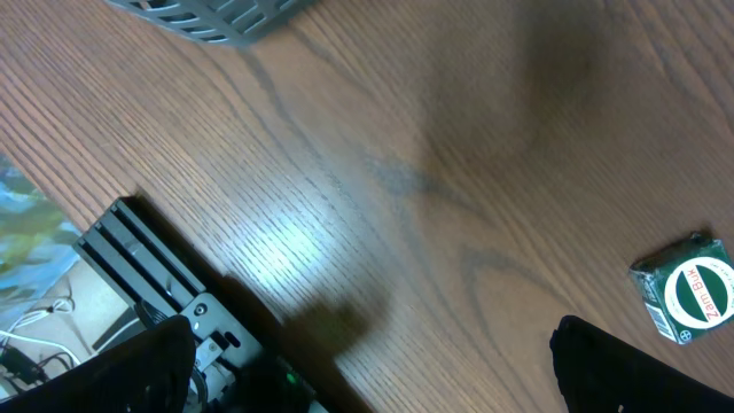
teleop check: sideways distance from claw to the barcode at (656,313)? Around 23.1 cm to the right.
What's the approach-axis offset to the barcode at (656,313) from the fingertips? About 15.9 cm, forward only.
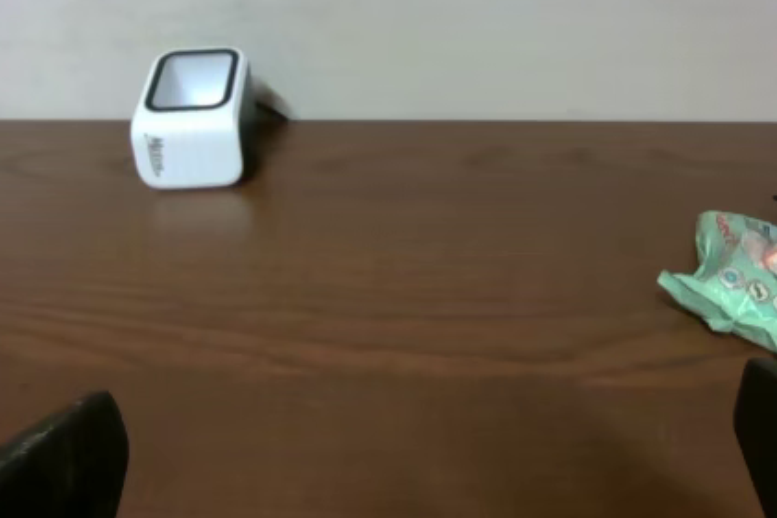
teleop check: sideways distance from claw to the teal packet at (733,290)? Around 17.7 cm to the right.
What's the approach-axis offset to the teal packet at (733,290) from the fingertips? About 21.4 cm, forward only.
